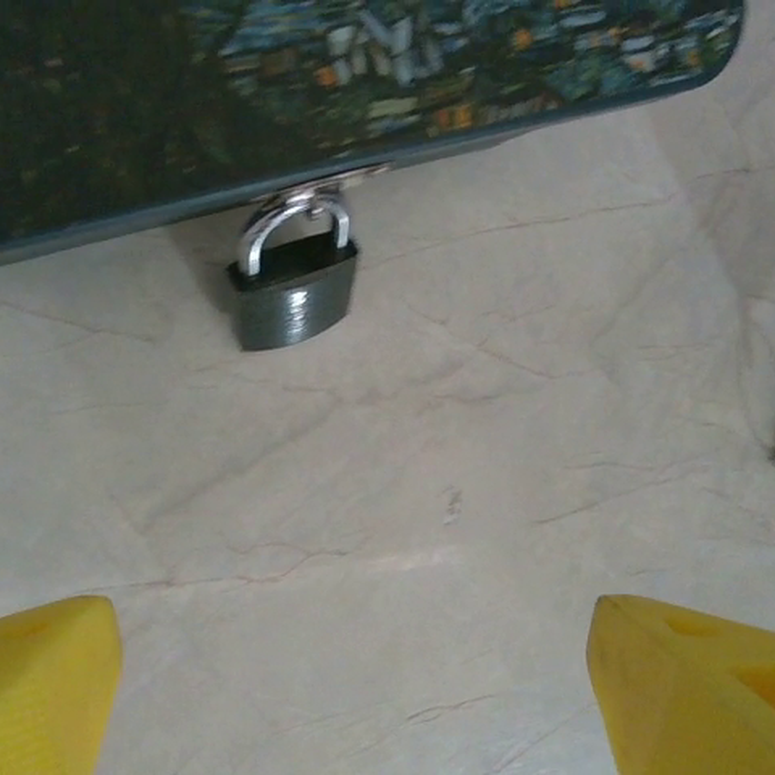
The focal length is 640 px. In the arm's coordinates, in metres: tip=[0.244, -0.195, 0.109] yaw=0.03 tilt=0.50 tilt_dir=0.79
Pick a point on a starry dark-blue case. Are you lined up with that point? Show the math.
Starry dark-blue case: at (326, 67)
Going straight down, the gripper lands at: (232, 480)
Error right in the picture ≈ 0.001 m
Error up in the picture ≈ 0.084 m
Picture right, in the arm's axes = (cos(yaw), sin(yaw)) = (cos(0.03), sin(0.03)) = (1.000, 0.030)
Picture up, in the arm's axes = (-sin(yaw), cos(yaw)) = (-0.030, 1.000)
Move = error right * picture right + error up * picture up = 0.001 * (1.000, 0.030) + 0.084 * (-0.030, 1.000) = (-0.002, 0.084) m
New position = tip + move = (0.244, -0.195) + (-0.002, 0.084) = (0.242, -0.111) m
Distance to move = sqrt((-0.002)^2 + 0.084^2) = 0.084 m
Lined up (within 0.02 m)? 0.084 >= 0.02, so no
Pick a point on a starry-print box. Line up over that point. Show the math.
Starry-print box: at (167, 96)
Going straight down, the gripper lands at: (232, 480)
Error right in the picture ≈ -0.023 m
Error up in the picture ≈ 0.078 m
Picture right, in the arm's axes = (cos(yaw), sin(yaw)) = (cos(0.03), sin(0.03)) = (1.000, 0.030)
Picture up, in the arm's axes = (-sin(yaw), cos(yaw)) = (-0.030, 1.000)
Move = error right * picture right + error up * picture up = -0.023 * (1.000, 0.030) + 0.078 * (-0.030, 1.000) = (-0.025, 0.077) m
New position = tip + move = (0.244, -0.195) + (-0.025, 0.077) = (0.219, -0.118) m
Distance to move = sqrt((-0.025)^2 + 0.077^2) = 0.081 m
Already lined up (within 0.02 m)? 0.081 >= 0.02, so no
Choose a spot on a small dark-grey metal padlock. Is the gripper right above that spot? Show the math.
Small dark-grey metal padlock: at (296, 296)
Going straight down, the gripper lands at: (232, 480)
Error right in the picture ≈ 0.011 m
Error up in the picture ≈ 0.051 m
Picture right, in the arm's axes = (cos(yaw), sin(yaw)) = (cos(0.03), sin(0.03)) = (1.000, 0.030)
Picture up, in the arm's axes = (-sin(yaw), cos(yaw)) = (-0.030, 1.000)
Move = error right * picture right + error up * picture up = 0.011 * (1.000, 0.030) + 0.051 * (-0.030, 1.000) = (0.009, 0.051) m
New position = tip + move = (0.244, -0.195) + (0.009, 0.051) = (0.253, -0.144) m
Distance to move = sqrt(0.009^2 + 0.051^2) = 0.052 m
Lined up (within 0.02 m)? 0.052 >= 0.02, so no
